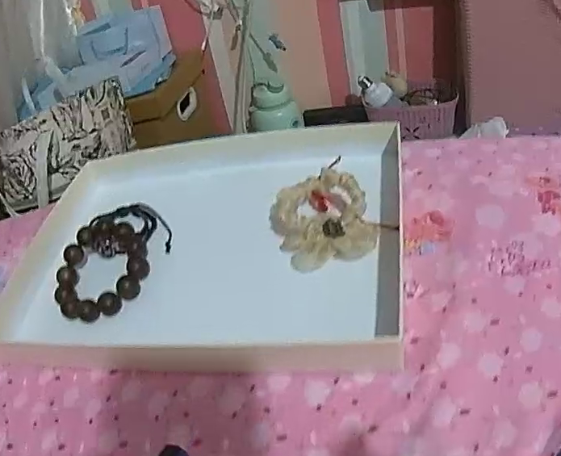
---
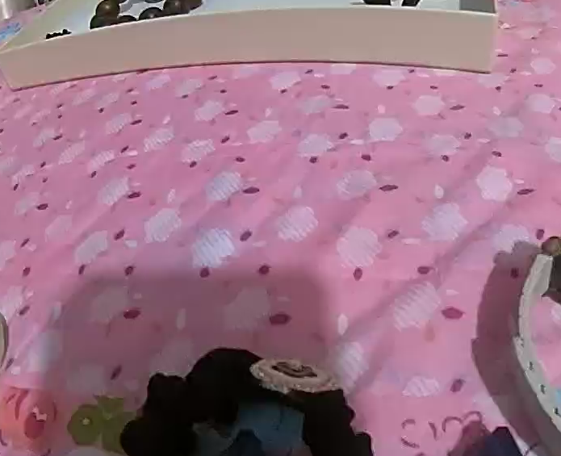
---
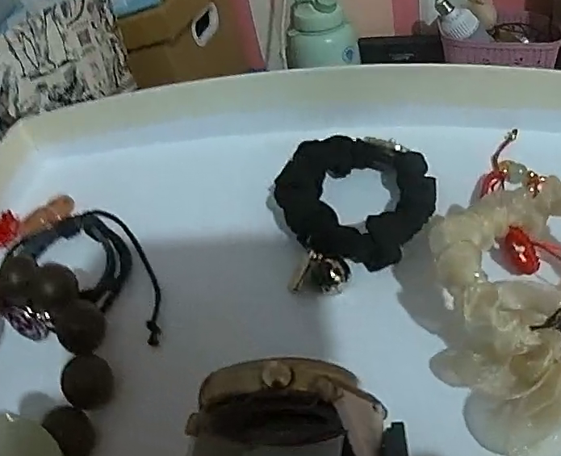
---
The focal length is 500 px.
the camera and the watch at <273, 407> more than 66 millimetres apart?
yes
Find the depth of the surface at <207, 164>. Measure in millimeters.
236
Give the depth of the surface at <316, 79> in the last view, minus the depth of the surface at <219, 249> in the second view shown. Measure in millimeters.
42
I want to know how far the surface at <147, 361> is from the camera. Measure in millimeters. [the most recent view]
171
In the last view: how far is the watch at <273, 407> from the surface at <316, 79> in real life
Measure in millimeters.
150
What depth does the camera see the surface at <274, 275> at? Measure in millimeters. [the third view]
183
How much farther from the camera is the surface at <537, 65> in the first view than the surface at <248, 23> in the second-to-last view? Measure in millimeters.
597
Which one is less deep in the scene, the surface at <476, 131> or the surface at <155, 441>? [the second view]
surface at <155, 441>
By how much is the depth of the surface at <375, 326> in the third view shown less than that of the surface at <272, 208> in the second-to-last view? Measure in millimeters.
25
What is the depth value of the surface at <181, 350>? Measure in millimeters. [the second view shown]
148
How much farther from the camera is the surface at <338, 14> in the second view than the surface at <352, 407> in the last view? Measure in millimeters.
129
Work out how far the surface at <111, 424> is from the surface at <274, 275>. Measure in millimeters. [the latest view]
80
